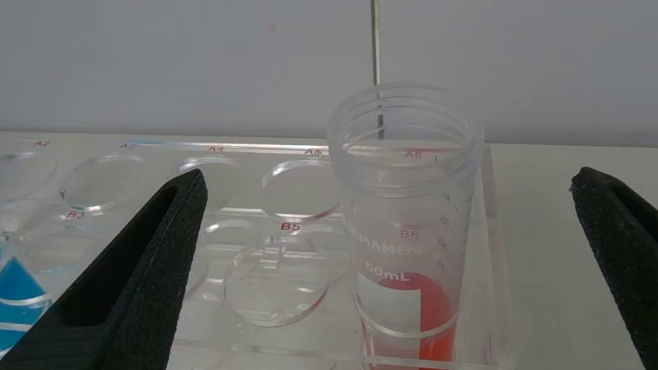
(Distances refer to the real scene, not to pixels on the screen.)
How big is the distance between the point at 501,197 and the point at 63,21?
0.885ft

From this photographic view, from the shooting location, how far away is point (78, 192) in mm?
280

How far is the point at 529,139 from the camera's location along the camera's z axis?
28.7 centimetres

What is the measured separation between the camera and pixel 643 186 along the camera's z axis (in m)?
0.24

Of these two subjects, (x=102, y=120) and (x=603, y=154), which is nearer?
(x=603, y=154)

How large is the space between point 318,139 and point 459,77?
3.76 inches

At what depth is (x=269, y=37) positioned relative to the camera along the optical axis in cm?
26.6

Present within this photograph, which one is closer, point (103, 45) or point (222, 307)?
point (222, 307)

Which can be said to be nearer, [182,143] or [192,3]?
[192,3]

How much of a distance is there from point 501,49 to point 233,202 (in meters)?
0.17

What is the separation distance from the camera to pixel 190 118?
31.1 centimetres

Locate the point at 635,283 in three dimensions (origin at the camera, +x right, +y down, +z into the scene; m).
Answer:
(0.061, 0.020, 0.088)

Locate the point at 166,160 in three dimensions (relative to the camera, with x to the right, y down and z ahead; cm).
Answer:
(-10.0, -1.5, 29.3)

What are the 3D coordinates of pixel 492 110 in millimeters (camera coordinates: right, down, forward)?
(99, -45, 278)

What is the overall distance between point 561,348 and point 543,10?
16.4cm

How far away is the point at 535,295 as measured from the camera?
0.668ft

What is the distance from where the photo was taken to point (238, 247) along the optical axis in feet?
0.77

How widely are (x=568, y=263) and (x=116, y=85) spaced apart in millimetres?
283

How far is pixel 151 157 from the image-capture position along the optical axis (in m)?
0.30

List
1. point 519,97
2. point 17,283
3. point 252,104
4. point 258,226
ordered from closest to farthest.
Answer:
1. point 17,283
2. point 258,226
3. point 519,97
4. point 252,104

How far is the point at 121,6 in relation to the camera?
267 millimetres

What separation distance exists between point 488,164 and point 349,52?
0.334ft

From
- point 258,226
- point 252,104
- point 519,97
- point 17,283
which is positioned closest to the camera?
point 17,283
